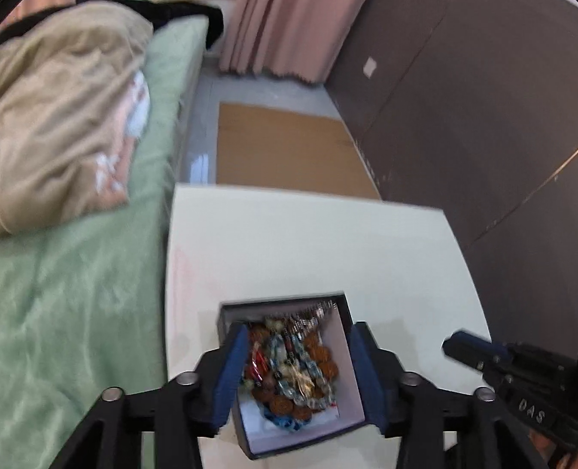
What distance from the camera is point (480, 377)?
0.26m

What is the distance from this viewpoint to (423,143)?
0.86m

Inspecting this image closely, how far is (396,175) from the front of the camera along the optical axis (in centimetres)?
100.5

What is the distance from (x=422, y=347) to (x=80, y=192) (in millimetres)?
437

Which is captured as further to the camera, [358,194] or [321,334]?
[358,194]

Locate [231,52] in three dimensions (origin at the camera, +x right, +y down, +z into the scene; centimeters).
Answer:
(-32.9, -103.6, 121.1)

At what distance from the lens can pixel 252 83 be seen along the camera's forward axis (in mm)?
1376

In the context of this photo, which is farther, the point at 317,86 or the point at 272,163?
the point at 317,86

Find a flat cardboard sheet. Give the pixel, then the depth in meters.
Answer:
(291,150), 1.101 meters

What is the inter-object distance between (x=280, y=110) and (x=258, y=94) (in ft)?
0.61

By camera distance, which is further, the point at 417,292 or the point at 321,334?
the point at 417,292

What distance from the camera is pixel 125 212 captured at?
10.12 inches

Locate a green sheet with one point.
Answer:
(59, 305)

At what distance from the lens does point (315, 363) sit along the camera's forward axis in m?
0.21

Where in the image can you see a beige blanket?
(38, 133)

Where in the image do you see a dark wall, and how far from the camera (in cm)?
(489, 112), 57.1 cm

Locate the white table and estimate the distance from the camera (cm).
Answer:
(304, 245), 29.9 cm

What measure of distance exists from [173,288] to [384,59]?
1332 mm

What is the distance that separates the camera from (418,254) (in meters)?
0.35

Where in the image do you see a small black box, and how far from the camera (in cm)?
[345,310], 20.8 cm

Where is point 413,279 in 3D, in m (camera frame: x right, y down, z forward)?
(0.166, 0.058, 0.322)

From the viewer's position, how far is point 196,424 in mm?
58

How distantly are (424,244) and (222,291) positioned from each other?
0.978 feet
